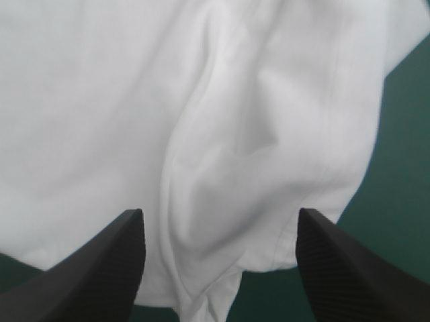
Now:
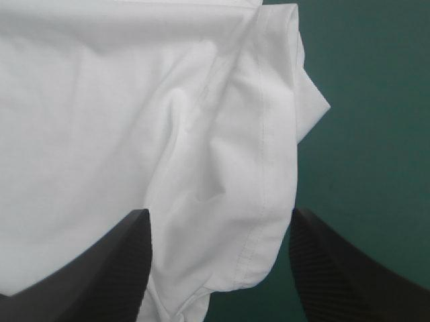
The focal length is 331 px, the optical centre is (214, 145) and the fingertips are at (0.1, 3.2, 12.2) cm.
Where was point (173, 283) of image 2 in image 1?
[198, 258]
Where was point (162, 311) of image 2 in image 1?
[182, 293]
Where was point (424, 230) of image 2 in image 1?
out of view
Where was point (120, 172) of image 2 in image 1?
[138, 114]
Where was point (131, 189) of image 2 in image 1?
[151, 136]
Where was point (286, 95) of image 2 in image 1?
[376, 6]
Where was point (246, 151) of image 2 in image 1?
[308, 88]
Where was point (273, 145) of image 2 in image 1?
[348, 79]
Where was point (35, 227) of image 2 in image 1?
[36, 179]
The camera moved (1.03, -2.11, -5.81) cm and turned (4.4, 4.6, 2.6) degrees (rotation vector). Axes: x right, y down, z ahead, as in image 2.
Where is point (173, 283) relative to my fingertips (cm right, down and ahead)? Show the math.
Same point in image 1: (198, 258)
Lens distortion: small
With the camera's turn undone = (198, 258) rotated by (-4.4, -4.6, -2.6) degrees = (176, 289)
Disparity in y = 289 - 283 = 6 px, too small to triangulate
Depth ≈ 23.5 cm
Right of the camera = (x - centre x) * depth / focal length = (173 - 214) * 23.5 / 331 = -2.9 cm
Down from the camera = (y - centre y) * depth / focal length = (283 - 145) * 23.5 / 331 = 9.8 cm
From the fingertips = (right, down, depth) - fingertips = (-2.9, 9.8, 23.5) - (0.1, 3.2, 12.2) = (-3.0, 6.6, 11.3) cm
If I closed now, would that point be between the fingertips? no
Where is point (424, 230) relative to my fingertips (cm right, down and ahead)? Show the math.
Same point in image 1: out of view, so can't triangulate
Depth ≈ 22.2 cm
Right of the camera ≈ 13.9 cm
Down from the camera ≈ 5.6 cm
From the fingertips = (right, down, depth) - fingertips = (13.9, 5.6, 22.2) - (0.1, 3.2, 12.2) = (13.8, 2.4, 10.0) cm
If I closed now, would that point be between the fingertips? no
